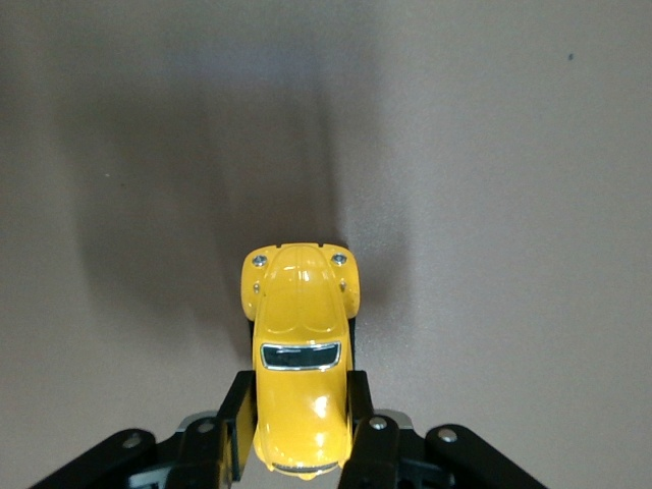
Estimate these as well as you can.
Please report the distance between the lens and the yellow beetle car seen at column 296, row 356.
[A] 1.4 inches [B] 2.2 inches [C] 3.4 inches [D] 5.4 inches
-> D
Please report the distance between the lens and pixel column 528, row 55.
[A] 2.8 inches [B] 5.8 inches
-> B
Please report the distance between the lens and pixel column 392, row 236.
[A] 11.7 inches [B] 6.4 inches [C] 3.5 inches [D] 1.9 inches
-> B
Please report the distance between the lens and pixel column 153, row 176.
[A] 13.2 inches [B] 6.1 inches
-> B
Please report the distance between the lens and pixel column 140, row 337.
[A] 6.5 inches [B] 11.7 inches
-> A
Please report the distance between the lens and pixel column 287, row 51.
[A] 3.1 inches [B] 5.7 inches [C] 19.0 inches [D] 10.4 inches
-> B
